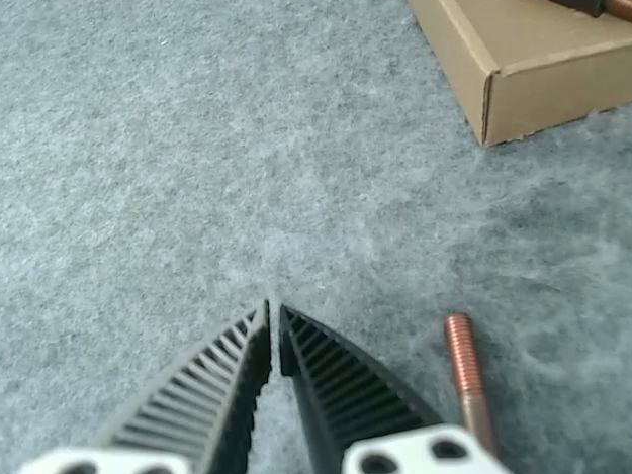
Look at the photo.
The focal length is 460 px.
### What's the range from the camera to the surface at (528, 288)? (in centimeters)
15.6

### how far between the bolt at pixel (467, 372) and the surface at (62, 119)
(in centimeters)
24.3

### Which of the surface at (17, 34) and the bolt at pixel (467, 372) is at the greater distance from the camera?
surface at (17, 34)

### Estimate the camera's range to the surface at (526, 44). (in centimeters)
20.0

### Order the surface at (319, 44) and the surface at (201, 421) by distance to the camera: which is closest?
surface at (201, 421)

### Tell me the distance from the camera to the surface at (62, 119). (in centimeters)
25.4

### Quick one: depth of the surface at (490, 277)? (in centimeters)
16.1

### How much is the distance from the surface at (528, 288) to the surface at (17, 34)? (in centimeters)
35.3

